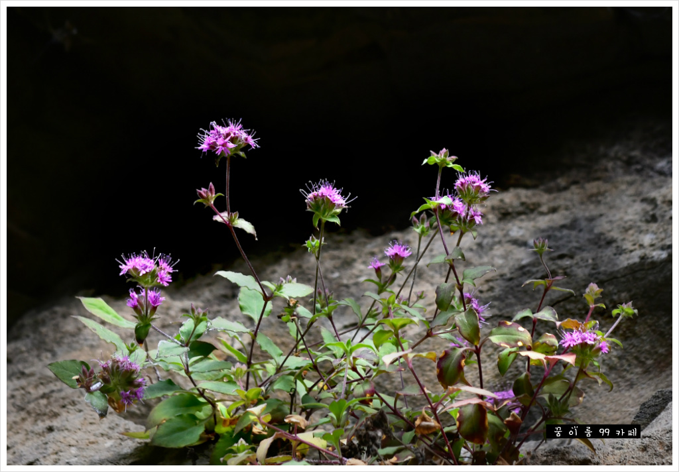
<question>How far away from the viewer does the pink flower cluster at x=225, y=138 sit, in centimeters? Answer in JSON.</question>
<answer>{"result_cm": 41.5}</answer>
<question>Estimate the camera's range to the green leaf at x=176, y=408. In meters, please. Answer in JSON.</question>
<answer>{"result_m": 0.439}</answer>
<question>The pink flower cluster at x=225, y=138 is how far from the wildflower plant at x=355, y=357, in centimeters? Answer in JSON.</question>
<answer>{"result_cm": 15.4}</answer>
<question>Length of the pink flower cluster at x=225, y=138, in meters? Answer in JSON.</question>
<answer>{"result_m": 0.033}</answer>
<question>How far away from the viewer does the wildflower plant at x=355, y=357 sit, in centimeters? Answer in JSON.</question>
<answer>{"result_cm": 42.2}</answer>
